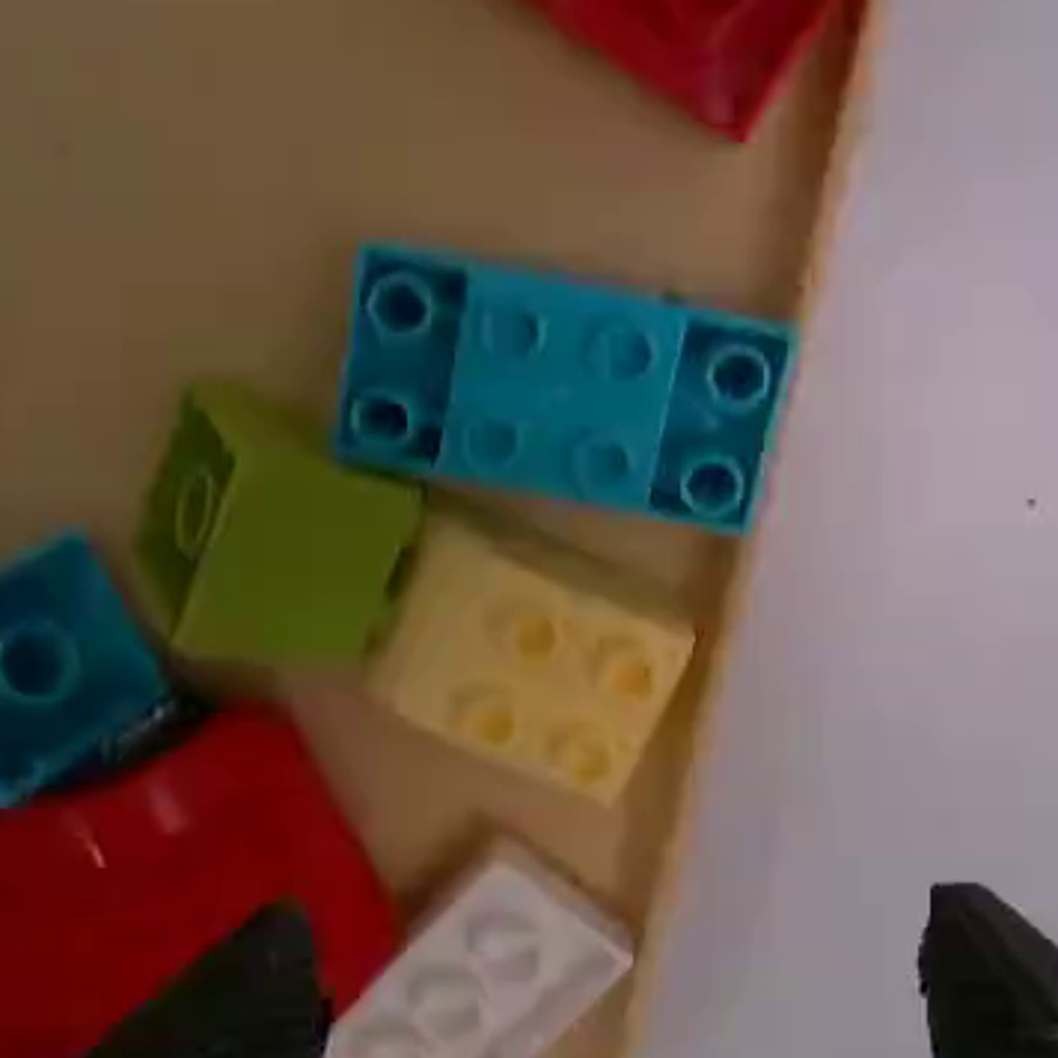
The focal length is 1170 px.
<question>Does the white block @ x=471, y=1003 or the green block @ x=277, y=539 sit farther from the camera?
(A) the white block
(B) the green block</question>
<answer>A</answer>
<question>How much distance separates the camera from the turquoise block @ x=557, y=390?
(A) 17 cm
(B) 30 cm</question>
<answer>A</answer>
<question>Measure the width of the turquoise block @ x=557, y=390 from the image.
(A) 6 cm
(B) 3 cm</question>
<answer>B</answer>
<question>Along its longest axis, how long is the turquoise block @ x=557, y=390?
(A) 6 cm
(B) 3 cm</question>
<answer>A</answer>
